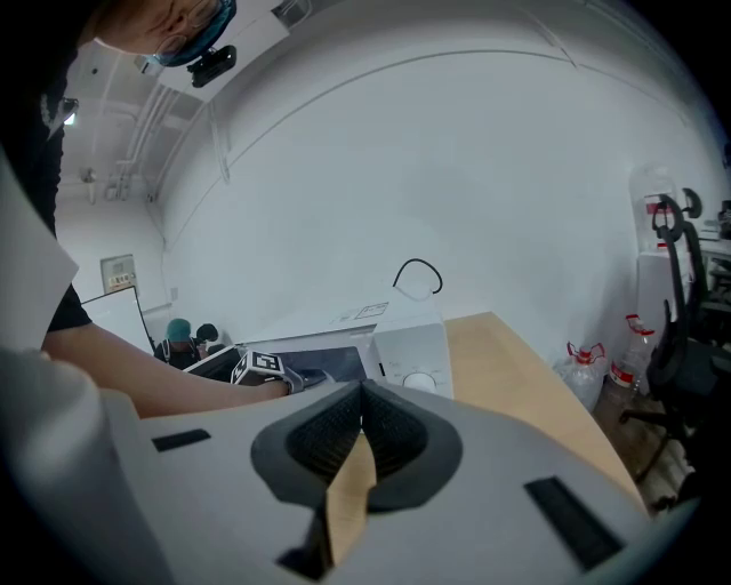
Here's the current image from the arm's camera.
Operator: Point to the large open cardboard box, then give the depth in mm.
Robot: not visible
